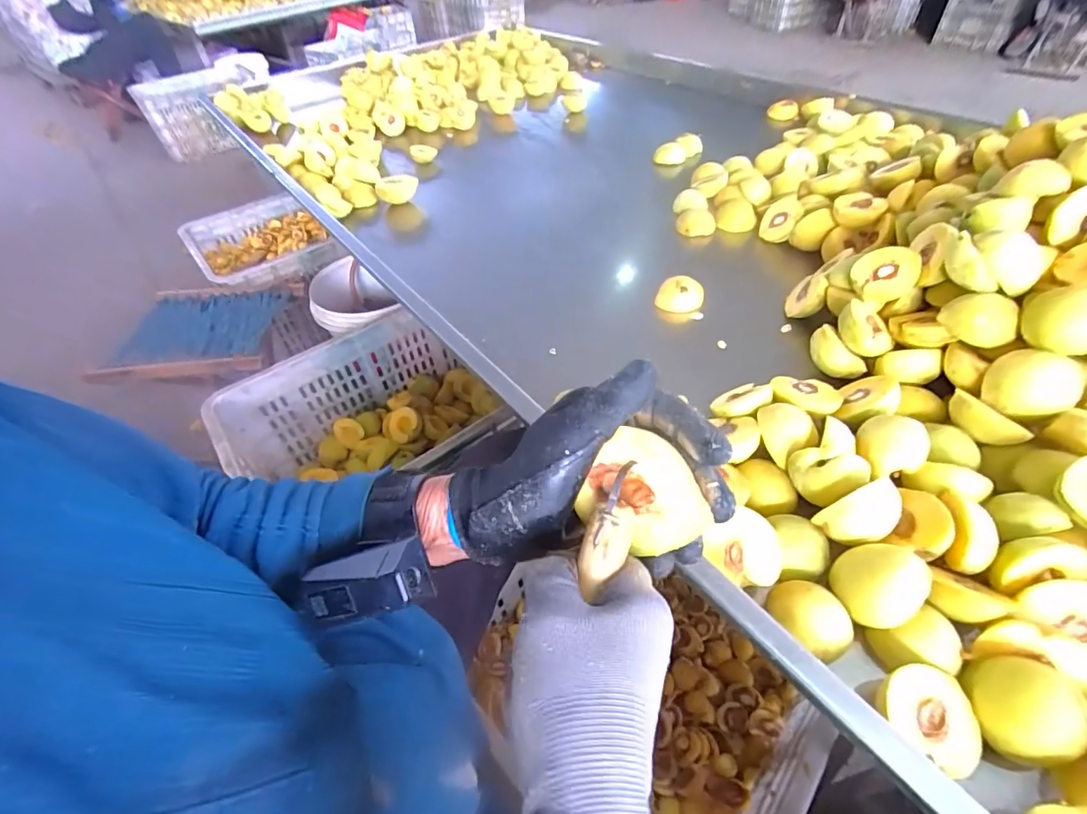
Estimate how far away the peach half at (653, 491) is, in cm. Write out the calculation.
Edges: (595, 459), (705, 533)
Real size ≈ 7.2 cm
Size in pixels = sqrt((705 - 595)^2 + (533 - 459)^2) = 133 px
Focal length ≈ 490 px
Distance from the camera = focal length * real size / size in pixels = 490 * 7.2 / 133 = 26.5 cm
